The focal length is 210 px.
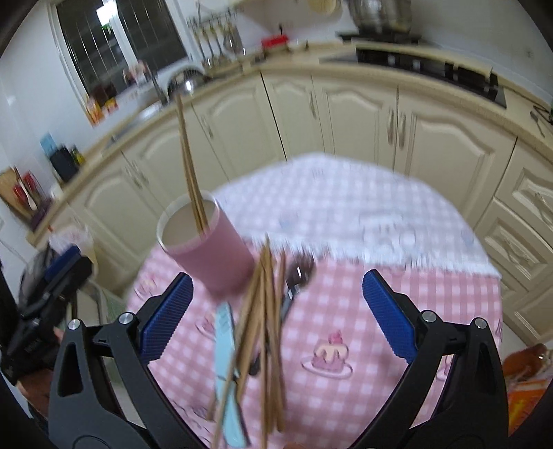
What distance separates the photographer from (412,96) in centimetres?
47.6

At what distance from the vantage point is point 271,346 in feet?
0.667

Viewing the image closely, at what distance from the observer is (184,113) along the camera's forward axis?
90.7cm

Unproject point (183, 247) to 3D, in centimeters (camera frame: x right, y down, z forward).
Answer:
(-9.0, 3.3, 18.7)

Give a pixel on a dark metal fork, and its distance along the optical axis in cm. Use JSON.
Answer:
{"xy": [293, 283], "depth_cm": 24.5}

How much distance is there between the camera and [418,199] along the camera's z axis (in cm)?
27.4

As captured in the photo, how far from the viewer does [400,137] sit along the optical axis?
61.9 centimetres

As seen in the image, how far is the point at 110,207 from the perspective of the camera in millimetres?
878

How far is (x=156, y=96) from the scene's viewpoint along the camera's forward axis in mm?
1169

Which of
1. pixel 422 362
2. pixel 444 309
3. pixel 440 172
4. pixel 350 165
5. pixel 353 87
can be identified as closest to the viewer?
pixel 422 362

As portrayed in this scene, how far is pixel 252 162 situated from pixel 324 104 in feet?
2.080

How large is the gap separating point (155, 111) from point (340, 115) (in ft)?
3.414

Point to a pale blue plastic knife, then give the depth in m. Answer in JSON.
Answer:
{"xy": [224, 366], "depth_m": 0.187}

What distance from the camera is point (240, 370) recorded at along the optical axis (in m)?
0.187

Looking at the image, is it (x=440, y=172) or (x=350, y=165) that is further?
(x=440, y=172)

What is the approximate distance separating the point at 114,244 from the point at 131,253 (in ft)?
0.438

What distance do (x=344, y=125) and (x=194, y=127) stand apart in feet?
2.393

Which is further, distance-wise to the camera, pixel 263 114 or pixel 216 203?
pixel 263 114

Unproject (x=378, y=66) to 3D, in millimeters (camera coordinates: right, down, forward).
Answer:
(355, -520, 562)
